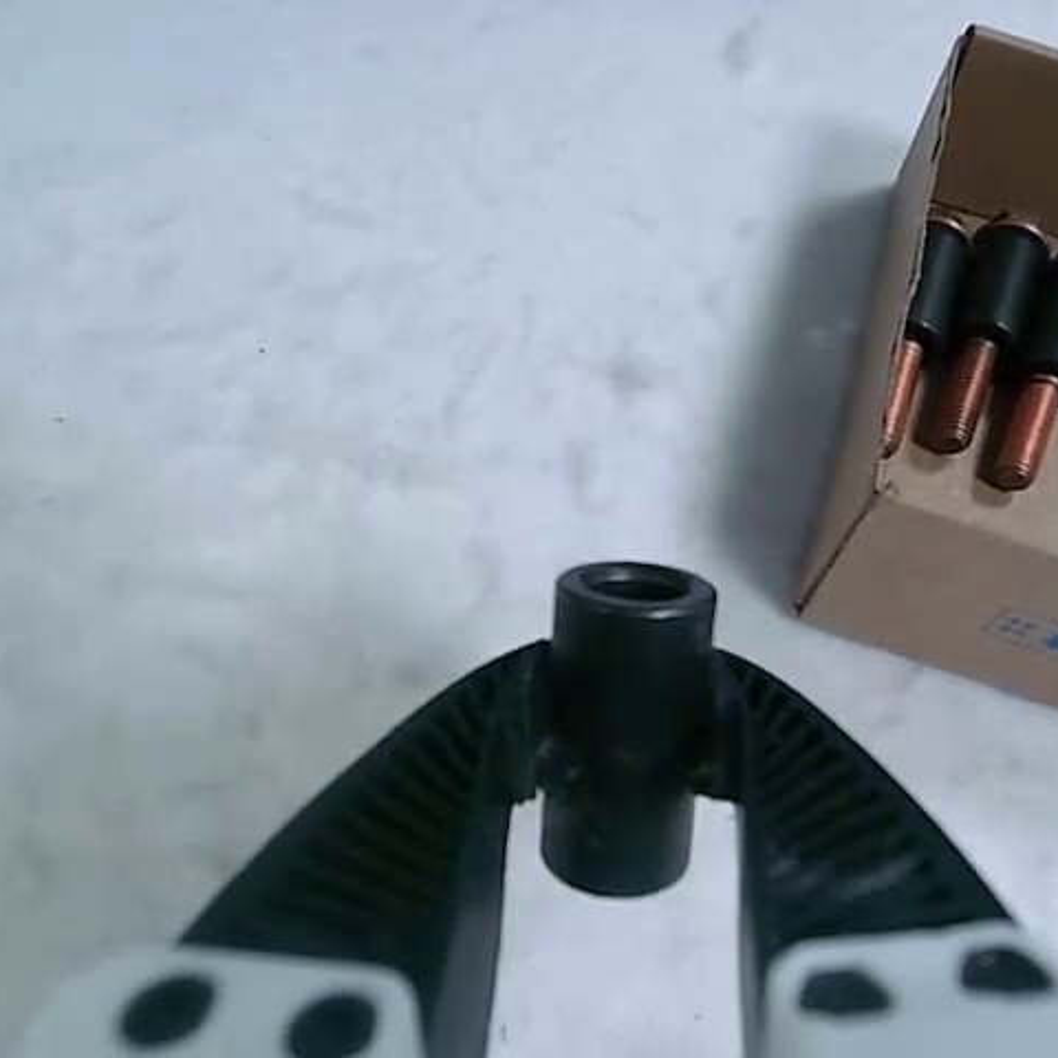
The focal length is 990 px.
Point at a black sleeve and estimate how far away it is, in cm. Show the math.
Location: (627, 715)
Endpoints: (638, 563), (638, 895)
Apparent size = 895 - 563 = 332 px
True size: about 4.4 cm
Depth = focal length * true size / apparent size = 990 * 4.4 / 332 = 13.1 cm
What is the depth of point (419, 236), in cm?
25.5
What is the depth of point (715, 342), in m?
0.250
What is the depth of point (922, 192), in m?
0.222
